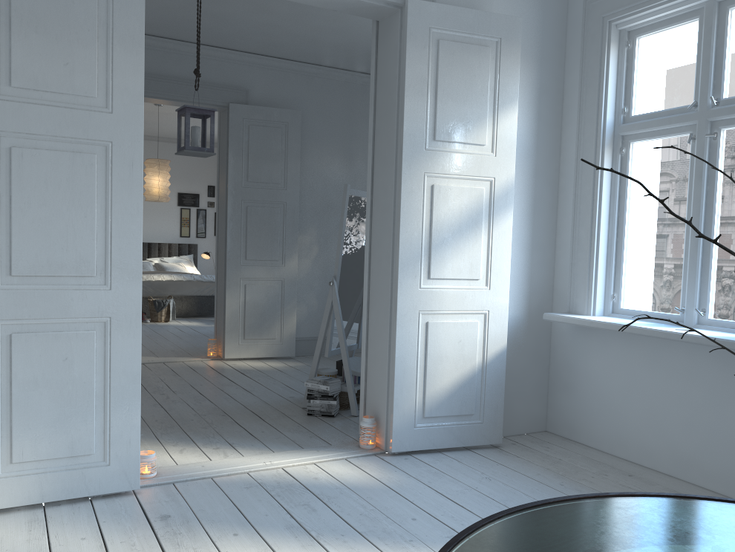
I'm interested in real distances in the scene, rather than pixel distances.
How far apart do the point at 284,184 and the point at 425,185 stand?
2.99 meters

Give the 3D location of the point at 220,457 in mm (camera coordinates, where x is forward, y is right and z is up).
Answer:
(3330, -746, -922)

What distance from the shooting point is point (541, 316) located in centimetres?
397

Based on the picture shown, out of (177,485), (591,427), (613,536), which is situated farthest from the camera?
(591,427)

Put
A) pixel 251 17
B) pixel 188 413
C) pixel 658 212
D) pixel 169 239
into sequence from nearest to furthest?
1. pixel 658 212
2. pixel 188 413
3. pixel 251 17
4. pixel 169 239

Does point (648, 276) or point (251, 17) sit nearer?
point (648, 276)

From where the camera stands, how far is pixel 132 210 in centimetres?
274

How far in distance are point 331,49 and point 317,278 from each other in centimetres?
215

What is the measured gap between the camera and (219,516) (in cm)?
261

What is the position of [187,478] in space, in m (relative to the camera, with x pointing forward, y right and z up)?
(3.00, -0.83, -0.93)

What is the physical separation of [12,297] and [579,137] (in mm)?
2975

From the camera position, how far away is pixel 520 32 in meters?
3.56

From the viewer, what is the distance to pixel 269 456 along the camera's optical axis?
333 cm

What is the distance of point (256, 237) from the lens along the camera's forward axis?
6.12m

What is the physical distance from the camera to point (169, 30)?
5440 mm

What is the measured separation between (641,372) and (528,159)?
1.35 m

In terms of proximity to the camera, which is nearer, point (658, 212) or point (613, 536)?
point (613, 536)

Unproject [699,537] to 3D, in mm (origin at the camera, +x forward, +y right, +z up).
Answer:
(1393, 709, -558)

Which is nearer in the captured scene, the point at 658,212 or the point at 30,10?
the point at 30,10

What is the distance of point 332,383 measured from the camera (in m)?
4.19

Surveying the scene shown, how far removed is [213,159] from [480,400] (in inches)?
358

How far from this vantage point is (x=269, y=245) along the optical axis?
20.2 ft

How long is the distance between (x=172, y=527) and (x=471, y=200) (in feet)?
7.02
